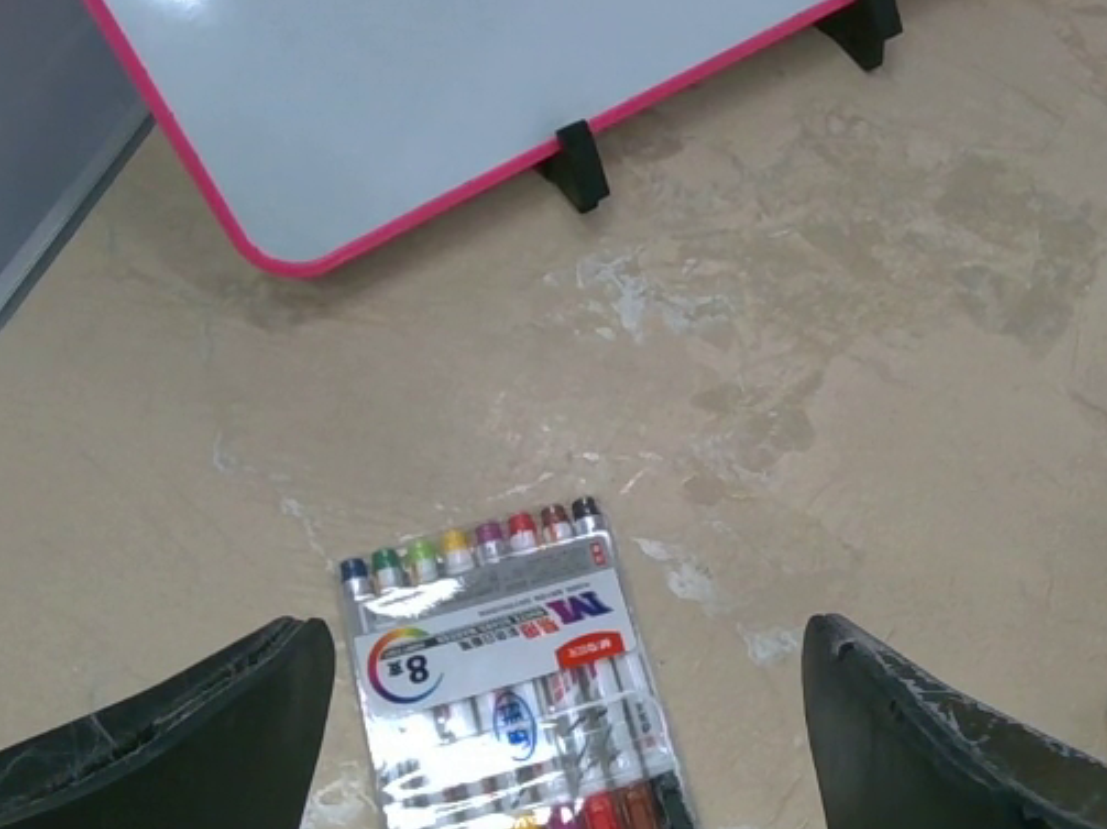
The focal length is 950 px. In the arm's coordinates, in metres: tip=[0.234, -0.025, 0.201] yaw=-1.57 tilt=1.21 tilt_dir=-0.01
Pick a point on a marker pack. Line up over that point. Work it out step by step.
Marker pack: pixel (524, 746)
Spot straight below the gripper: (570, 754)
Offset right in the picture ≈ -0.015 m
Offset up in the picture ≈ 0.002 m
Picture right, in the arm's axes = (cos(yaw), sin(yaw)) = (cos(-1.57), sin(-1.57)) = (0.001, -1.000)
Picture up, in the arm's axes = (-sin(yaw), cos(yaw)) = (1.000, 0.001)
Move = offset right × picture right + offset up × picture up = -0.015 × (0.001, -1.000) + 0.002 × (1.000, 0.001) = (0.002, 0.015) m
Goal = tip + move = (0.234, -0.025) + (0.002, 0.015) = (0.236, -0.010) m
Distance to move = √(0.002² + 0.015²) = 0.015 m
Lined up to begin with (within 0.02 m)? 0.015 < 0.02, so yes
